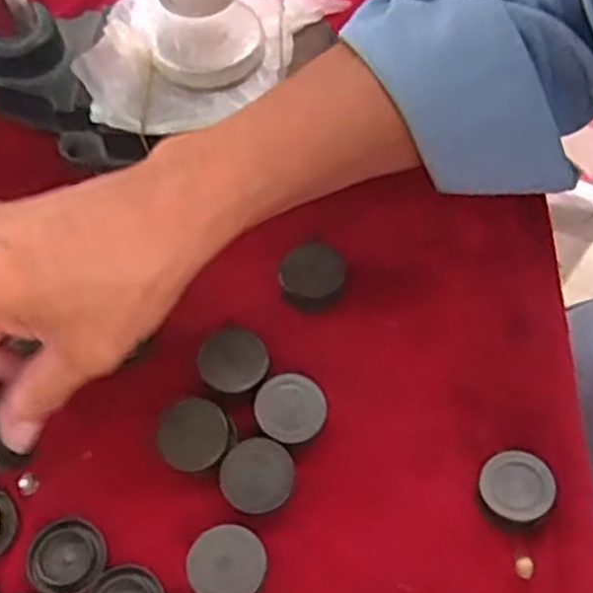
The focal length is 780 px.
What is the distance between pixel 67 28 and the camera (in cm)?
46.2

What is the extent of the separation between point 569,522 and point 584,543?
1.1 centimetres

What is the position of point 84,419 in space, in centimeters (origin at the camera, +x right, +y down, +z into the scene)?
(-10.0, 5.9, 37.3)

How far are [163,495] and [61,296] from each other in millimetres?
113

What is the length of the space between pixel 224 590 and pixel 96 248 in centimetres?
14.8

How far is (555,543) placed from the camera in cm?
33.5

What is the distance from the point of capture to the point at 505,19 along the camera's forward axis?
1.137 ft

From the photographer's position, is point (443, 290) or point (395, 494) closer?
point (395, 494)

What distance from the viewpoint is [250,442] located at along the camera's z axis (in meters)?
0.349

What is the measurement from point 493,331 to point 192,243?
0.548 feet

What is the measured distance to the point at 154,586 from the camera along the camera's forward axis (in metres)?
0.330

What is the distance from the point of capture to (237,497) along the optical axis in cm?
33.9

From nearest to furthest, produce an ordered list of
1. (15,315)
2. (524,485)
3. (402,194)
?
(15,315)
(524,485)
(402,194)

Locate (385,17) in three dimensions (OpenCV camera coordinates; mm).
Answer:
(39, -120, 346)

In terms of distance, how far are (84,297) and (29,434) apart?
0.078 m

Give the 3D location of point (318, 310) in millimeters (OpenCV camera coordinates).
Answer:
(11, 7, 398)

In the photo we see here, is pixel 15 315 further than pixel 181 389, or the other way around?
pixel 181 389

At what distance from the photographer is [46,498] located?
0.356m

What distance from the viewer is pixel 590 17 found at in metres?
0.348

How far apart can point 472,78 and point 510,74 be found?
0.018 meters

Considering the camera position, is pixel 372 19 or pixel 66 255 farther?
pixel 372 19

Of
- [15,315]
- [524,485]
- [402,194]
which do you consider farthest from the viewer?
[402,194]

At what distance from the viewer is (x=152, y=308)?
31.0 centimetres
